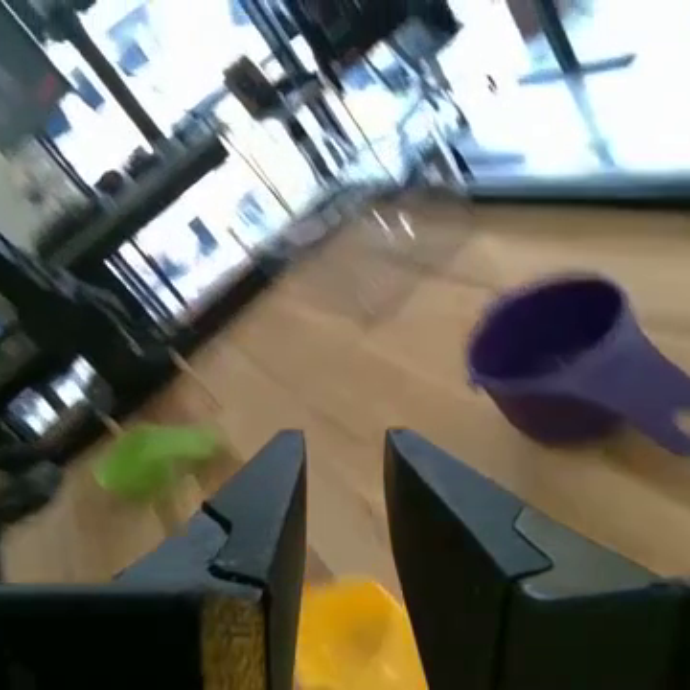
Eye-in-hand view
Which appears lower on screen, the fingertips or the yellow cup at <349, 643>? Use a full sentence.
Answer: In the photo, the yellow cup at <349, 643> appears lower than the fingertips.
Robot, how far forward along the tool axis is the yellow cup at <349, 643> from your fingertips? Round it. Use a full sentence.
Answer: The along-axis distance from the fingertips to the yellow cup at <349, 643> works out to 0.14 m.
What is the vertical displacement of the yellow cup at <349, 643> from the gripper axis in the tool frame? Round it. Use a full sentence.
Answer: On the wrist cam picture, the yellow cup at <349, 643> is away from where the fingers aim, vertically, by 0.19 m down.
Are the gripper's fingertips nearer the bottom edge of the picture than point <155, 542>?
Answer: No.
